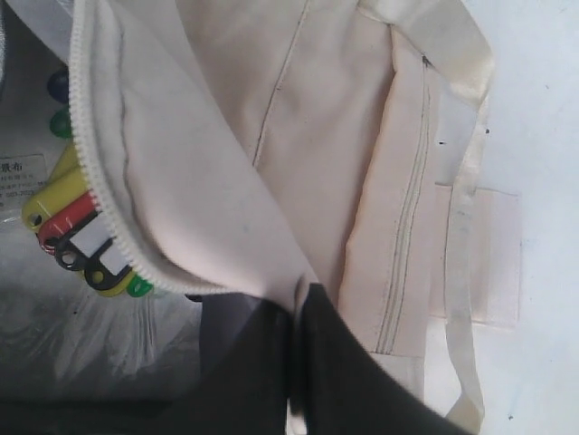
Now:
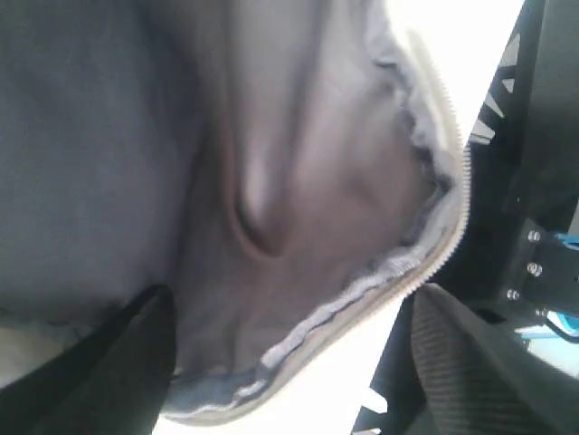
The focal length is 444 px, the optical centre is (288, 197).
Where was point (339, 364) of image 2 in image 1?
out of view
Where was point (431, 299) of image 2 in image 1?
on the gripper
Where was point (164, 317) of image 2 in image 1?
on the gripper
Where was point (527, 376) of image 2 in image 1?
on the gripper
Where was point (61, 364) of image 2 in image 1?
on the gripper
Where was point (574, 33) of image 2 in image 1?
out of view
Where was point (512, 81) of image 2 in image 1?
out of view
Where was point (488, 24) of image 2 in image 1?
out of view
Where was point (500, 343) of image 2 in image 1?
on the gripper
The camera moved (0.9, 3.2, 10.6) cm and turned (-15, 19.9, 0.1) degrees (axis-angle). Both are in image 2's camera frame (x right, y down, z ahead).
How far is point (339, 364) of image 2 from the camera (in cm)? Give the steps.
In image 1: out of view, so can't triangulate
Estimated depth: about 30.8 cm
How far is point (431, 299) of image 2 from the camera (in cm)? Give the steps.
In image 1: it moves with the camera, so can't triangulate
Estimated depth: about 10.6 cm
